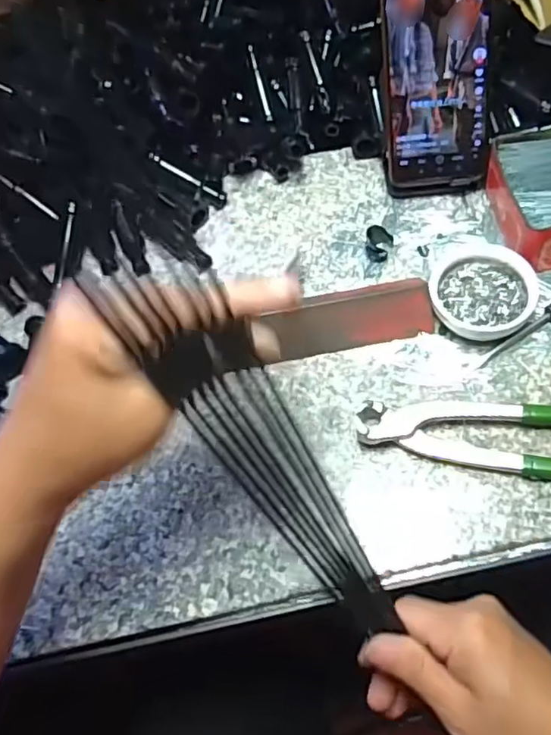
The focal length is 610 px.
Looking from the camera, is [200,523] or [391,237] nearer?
[200,523]

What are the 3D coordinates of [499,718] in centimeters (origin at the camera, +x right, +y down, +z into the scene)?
(10.4, 16.0, 27.9)

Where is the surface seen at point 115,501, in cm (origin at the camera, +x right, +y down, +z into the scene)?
(-9.5, 8.1, 40.1)

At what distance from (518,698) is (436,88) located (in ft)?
1.260

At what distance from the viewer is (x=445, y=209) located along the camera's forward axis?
47.3 cm

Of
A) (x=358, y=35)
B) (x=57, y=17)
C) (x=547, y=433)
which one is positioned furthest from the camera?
(x=57, y=17)

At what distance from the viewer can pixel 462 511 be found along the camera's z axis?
0.357 m

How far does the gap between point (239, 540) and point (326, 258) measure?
217 millimetres

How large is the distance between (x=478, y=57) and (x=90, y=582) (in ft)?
1.399

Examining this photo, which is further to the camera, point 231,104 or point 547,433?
point 231,104

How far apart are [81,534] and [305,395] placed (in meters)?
0.158

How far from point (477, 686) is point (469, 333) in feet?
0.688

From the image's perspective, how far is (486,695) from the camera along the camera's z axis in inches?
11.21

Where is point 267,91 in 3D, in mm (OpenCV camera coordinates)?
(-5, -240, 513)

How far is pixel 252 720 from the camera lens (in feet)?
1.626

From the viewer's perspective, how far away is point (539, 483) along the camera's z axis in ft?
1.164

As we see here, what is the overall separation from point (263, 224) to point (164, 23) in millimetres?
243

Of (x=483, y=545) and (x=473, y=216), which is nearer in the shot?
(x=483, y=545)

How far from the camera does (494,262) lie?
420 mm

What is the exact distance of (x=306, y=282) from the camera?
45.9 centimetres

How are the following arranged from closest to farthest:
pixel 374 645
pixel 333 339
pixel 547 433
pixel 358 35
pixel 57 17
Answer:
pixel 374 645 < pixel 547 433 < pixel 333 339 < pixel 358 35 < pixel 57 17

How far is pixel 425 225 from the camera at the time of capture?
466 millimetres

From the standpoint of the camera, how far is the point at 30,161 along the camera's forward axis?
50.3cm
